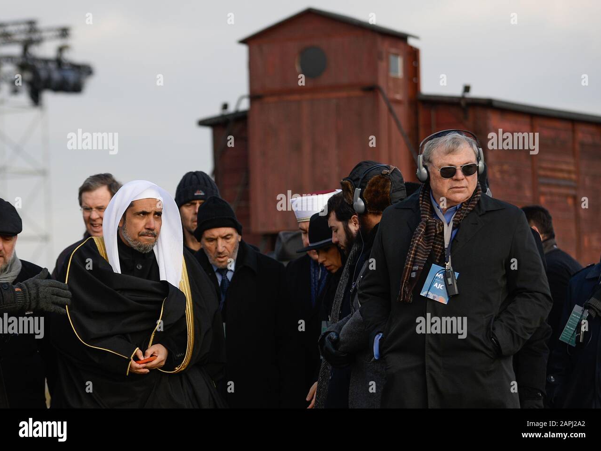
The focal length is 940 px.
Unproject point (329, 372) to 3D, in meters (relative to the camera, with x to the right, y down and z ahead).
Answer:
(0.17, 0.86, 5.50)

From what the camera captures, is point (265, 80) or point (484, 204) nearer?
point (484, 204)

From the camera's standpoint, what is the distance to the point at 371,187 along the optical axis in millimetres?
5062

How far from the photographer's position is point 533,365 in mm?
4709

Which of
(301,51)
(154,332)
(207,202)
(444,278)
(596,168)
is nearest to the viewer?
(444,278)

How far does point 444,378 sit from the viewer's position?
165 inches

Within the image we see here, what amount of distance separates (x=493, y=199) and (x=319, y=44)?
1483 centimetres

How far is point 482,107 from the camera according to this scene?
61.9 ft

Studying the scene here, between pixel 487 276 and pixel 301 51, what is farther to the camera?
pixel 301 51

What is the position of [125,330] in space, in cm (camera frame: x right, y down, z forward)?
(-99, 59, 531)

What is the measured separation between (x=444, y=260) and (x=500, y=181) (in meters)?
15.7

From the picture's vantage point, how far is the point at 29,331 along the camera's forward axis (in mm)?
5788

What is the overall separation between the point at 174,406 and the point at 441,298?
1.91 meters

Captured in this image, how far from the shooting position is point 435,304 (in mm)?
4222

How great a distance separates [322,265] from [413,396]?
2072 mm

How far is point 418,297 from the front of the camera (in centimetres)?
430

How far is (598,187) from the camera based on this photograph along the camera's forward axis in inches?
893

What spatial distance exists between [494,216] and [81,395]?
99.9 inches

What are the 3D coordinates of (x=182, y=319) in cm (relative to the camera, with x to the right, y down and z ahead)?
(-69, 55, 547)

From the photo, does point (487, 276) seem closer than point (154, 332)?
Yes

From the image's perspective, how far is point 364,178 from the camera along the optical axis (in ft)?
16.7

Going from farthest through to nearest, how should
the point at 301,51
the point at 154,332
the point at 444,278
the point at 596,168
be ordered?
the point at 596,168 > the point at 301,51 > the point at 154,332 > the point at 444,278

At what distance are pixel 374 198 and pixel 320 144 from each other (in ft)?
46.3
